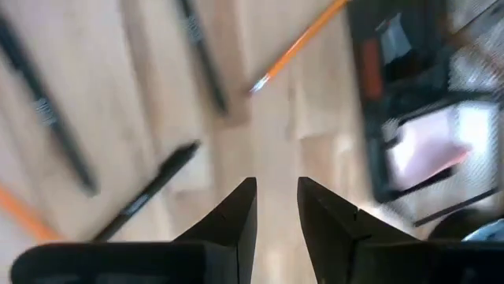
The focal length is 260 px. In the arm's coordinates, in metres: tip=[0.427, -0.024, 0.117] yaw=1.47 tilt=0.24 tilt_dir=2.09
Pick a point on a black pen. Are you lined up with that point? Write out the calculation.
Black pen: pixel (183, 155)
Where the gripper would land: (242, 134)
Error right in the image ≈ -0.050 m
Error up in the image ≈ -0.014 m
Image right, in the arm's axes = (cos(yaw), sin(yaw)) = (cos(1.47), sin(1.47)) = (0.101, 0.995)
Image up, in the arm's axes = (-sin(yaw), cos(yaw)) = (-0.995, 0.101)
Move = error right * image right + error up * image up = -0.050 * (0.101, 0.995) + (-0.014) * (-0.995, 0.101) = (0.009, -0.051) m
Target = tip + move = (0.427, -0.024) + (0.009, -0.051) = (0.436, -0.075) m
Length of the move = sqrt(0.009^2 + (-0.051)^2) = 0.052 m
Lined up (within 0.02 m)? 0.052 >= 0.02, so no
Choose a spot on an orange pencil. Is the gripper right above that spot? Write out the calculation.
Orange pencil: pixel (25, 217)
Where the gripper would land: (242, 134)
Error right in the image ≈ -0.172 m
Error up in the image ≈ -0.059 m
Image right, in the arm's axes = (cos(yaw), sin(yaw)) = (cos(1.47), sin(1.47)) = (0.101, 0.995)
Image up, in the arm's axes = (-sin(yaw), cos(yaw)) = (-0.995, 0.101)
Move = error right * image right + error up * image up = -0.172 * (0.101, 0.995) + (-0.059) * (-0.995, 0.101) = (0.041, -0.177) m
Target = tip + move = (0.427, -0.024) + (0.041, -0.177) = (0.468, -0.201) m
Length of the move = sqrt(0.041^2 + (-0.177)^2) = 0.182 m
Lined up (within 0.02 m)? 0.182 >= 0.02, so no
